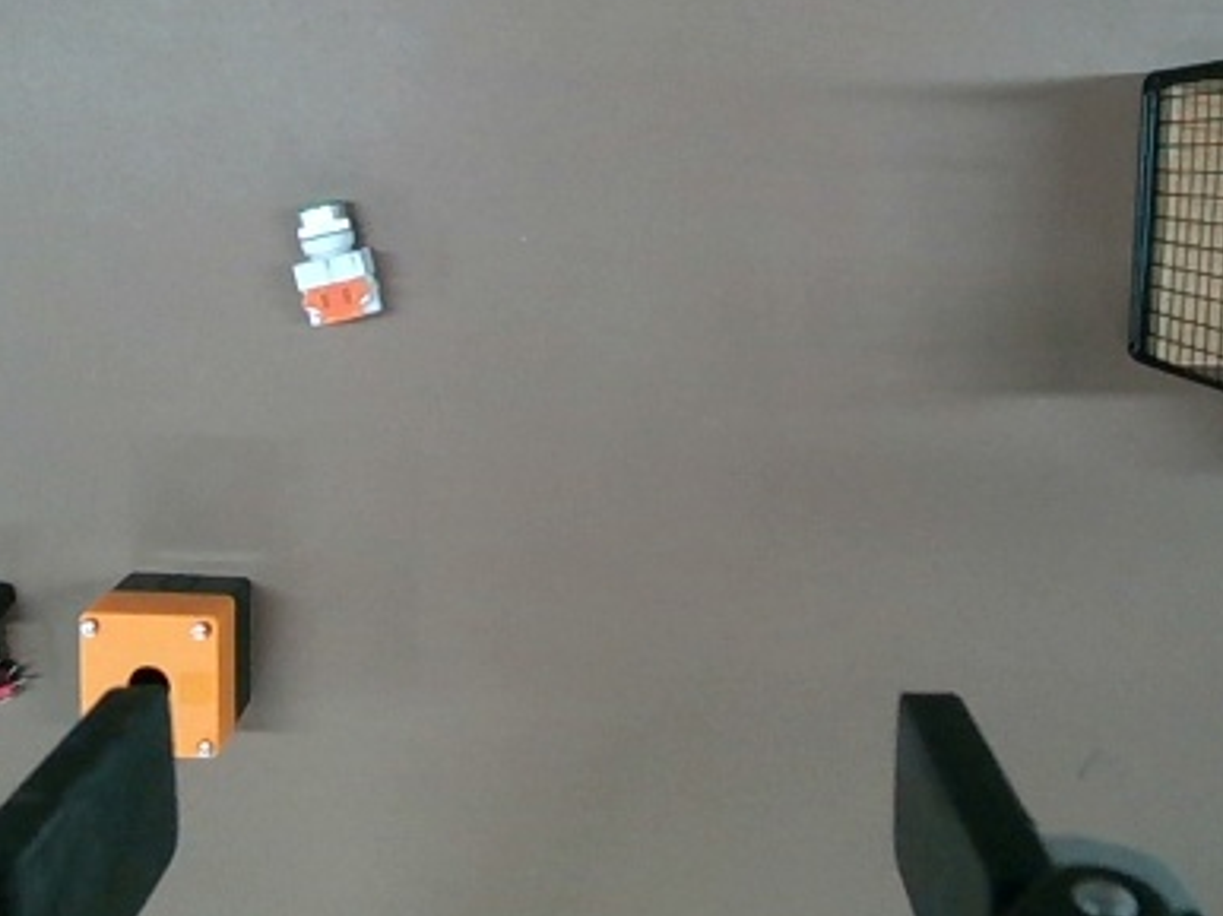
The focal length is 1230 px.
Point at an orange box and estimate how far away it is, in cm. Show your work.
Position in the image: (175, 632)
Edge pixels: (80, 665), (248, 665)
Size in the image = 248 − 80 = 168 px
Actual size ≈ 8.4 cm
Distance = focal length × actual size ÷ size in the image = 1230 × 8.4 ÷ 168 = 61.5 cm
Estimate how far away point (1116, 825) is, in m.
0.713
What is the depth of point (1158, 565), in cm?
69.5
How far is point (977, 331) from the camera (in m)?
0.679
